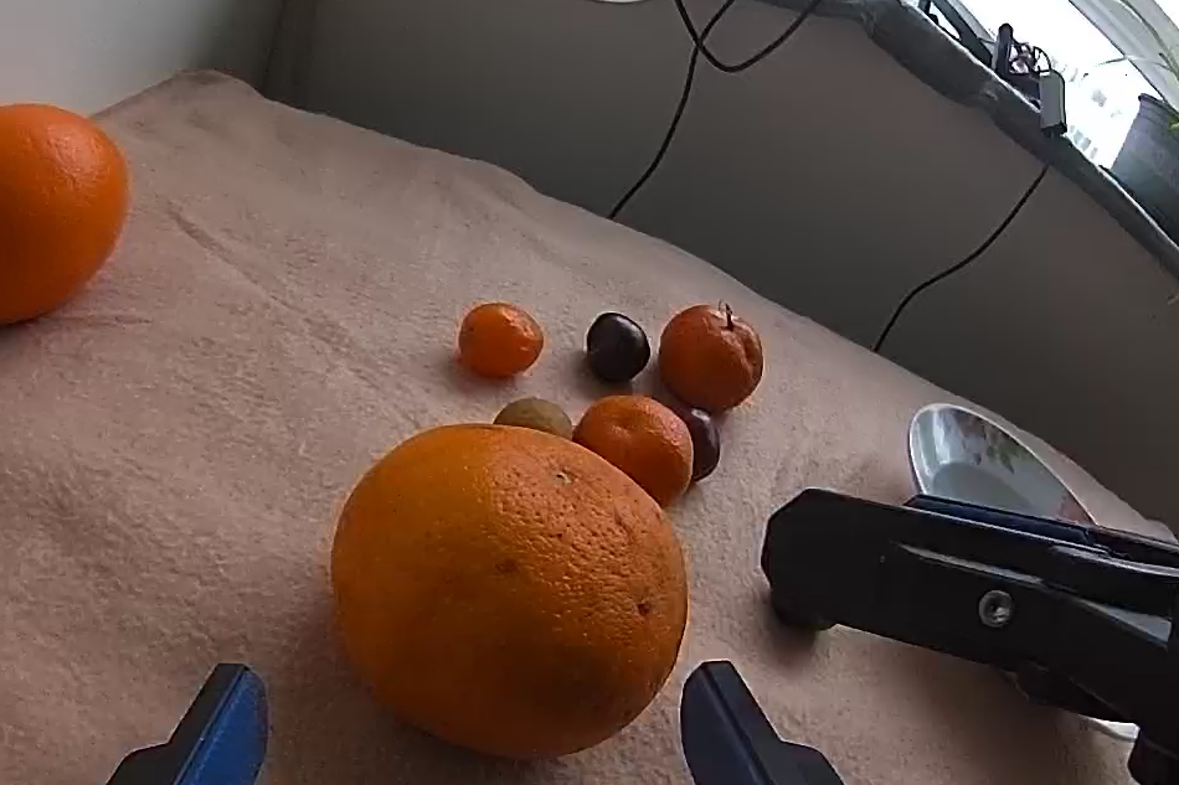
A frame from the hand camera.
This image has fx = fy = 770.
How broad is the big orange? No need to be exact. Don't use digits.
seven centimetres
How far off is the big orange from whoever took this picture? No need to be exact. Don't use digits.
twelve centimetres
